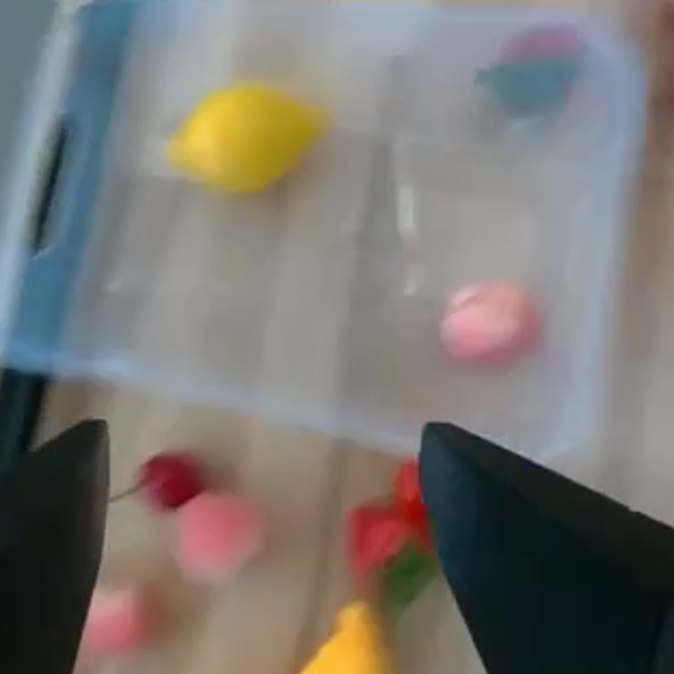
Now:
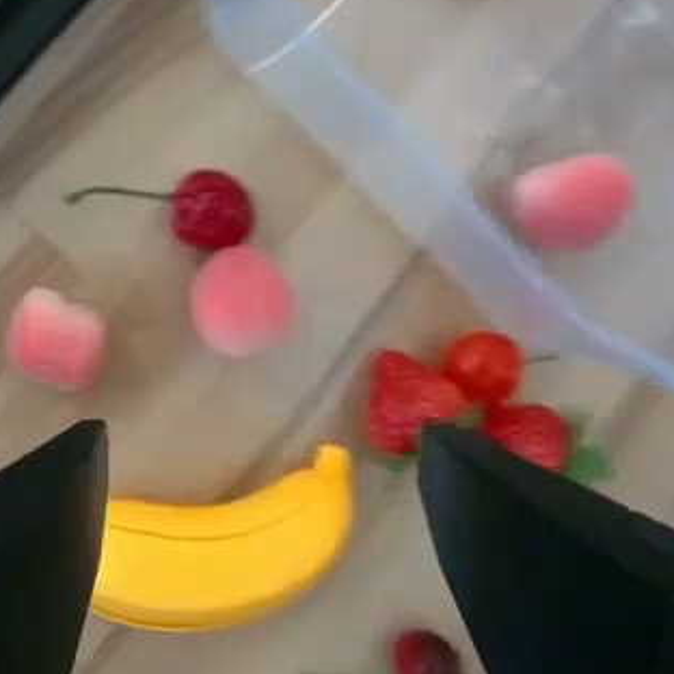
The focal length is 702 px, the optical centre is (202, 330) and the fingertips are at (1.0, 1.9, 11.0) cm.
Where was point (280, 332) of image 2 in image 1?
[260, 539]
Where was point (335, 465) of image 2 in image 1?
[354, 620]
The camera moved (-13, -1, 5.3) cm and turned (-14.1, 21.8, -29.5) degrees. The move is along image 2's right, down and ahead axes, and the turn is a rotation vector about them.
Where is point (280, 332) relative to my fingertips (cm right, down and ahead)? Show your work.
Same point in image 1: (260, 539)
Lens distortion: small
With the camera's turn undone = (260, 539) rotated by (14.1, -21.8, 29.5) degrees = (-71, 305)
Disparity in x = -71 - 280 = -351 px
Pixels from centre = -71 - 202 = -273 px
Depth = (focal length * move right - pixels from centre * move ahead) / disparity = (702 * (-13) - (-273) * 5.3) / (-351) = (-9126 - (-1446.9)) / (-351) = -7679.1 / (-351) = 21.9 cm
Right of the camera = (x - centre x) * depth / focal length = (280 - 202) * 21.9 / 702 = 2.4 cm
Down from the camera = (y - centre y) * depth / focal length = (332 - 330) * 21.9 / 702 = 0.1 cm
Offset = (right, down, depth) - fingertips = (2.4, 0.1, 21.9) - (1.0, 1.9, 11.0) = (1.4, -1.8, 10.9) cm
Is that point where the fingertips would close? no
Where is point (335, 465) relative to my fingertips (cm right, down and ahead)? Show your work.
Same point in image 1: (354, 620)
Lens distortion: small
With the camera's turn undone = (354, 620) rotated by (14.1, -21.8, 29.5) degrees = (-21, 411)
Disparity in x = -21 - 335 = -356 px
Pixels from centre = -21 - 202 = -223 px
Depth = (focal length * move right - pixels from centre * move ahead) / disparity = (702 * (-13) - (-223) * 5.3) / (-356) = (-9126 - (-1181.9)) / (-356) = -7944.1 / (-356) = 22.3 cm
Right of the camera = (x - centre x) * depth / focal length = (335 - 202) * 22.3 / 702 = 4.2 cm
Down from the camera = (y - centre y) * depth / focal length = (465 - 330) * 22.3 / 702 = 4.3 cm
Offset = (right, down, depth) - fingertips = (4.2, 4.3, 22.3) - (1.0, 1.9, 11.0) = (3.2, 2.4, 11.3) cm
Is that point where the fingertips would close? no
